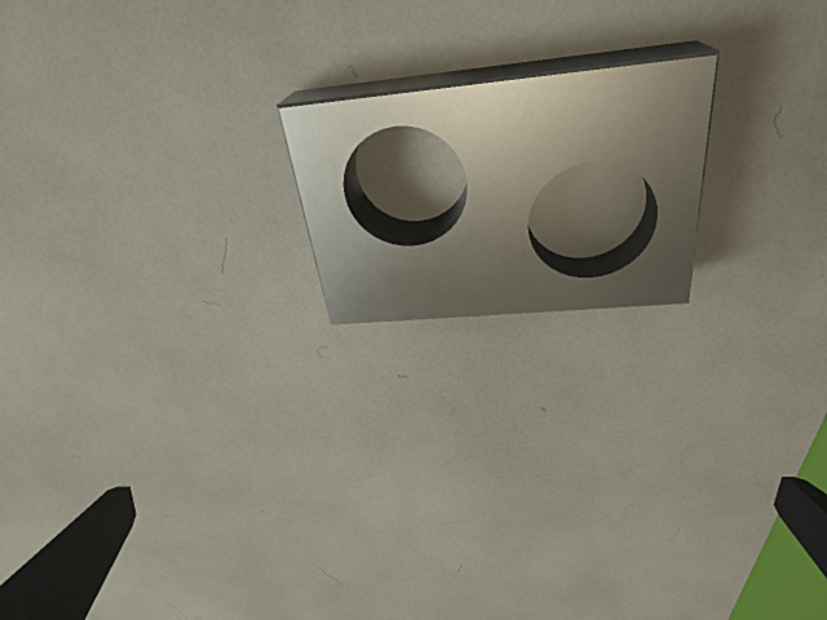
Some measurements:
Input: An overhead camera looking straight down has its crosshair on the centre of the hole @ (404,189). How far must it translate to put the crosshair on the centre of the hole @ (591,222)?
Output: 3 cm.
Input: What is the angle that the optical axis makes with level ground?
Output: 58 deg.
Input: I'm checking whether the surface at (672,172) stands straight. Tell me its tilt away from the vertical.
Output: 90 deg.
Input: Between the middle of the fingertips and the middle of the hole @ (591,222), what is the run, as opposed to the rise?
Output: 4 cm.
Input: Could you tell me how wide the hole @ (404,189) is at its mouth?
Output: 2 cm.
